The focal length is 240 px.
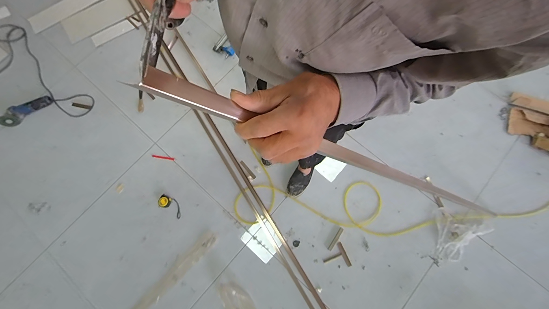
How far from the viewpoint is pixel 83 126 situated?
1438 millimetres

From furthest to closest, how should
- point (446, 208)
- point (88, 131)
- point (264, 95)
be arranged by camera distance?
point (88, 131) > point (446, 208) > point (264, 95)

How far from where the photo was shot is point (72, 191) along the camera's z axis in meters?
1.34

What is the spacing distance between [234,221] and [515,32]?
4.123ft

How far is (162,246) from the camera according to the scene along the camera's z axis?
4.116 feet

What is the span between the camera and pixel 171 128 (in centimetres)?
141.9

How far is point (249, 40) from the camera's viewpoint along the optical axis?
0.31m

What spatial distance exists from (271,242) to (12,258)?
1376 millimetres

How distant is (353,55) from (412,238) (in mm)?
1340

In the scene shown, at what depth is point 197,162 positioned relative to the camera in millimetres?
1373

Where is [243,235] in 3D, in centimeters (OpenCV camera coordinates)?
(-16.5, 42.8, 125.8)

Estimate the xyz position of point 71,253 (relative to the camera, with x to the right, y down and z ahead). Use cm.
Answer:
(-106.8, 52.1, 124.7)

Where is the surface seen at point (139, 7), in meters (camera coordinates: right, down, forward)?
(-0.923, -1.003, 1.613)

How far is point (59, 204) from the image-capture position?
131.9 centimetres

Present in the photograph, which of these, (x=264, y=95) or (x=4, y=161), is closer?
(x=264, y=95)

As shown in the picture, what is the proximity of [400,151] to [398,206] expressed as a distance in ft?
1.11

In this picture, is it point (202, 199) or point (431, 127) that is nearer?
point (202, 199)

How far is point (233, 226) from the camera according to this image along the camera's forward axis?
1263mm

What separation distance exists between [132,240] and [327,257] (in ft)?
3.38

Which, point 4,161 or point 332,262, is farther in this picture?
point 4,161

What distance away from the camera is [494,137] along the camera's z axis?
139.8 centimetres

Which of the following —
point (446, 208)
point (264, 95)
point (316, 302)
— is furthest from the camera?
point (446, 208)

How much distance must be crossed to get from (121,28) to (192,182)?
118.4cm
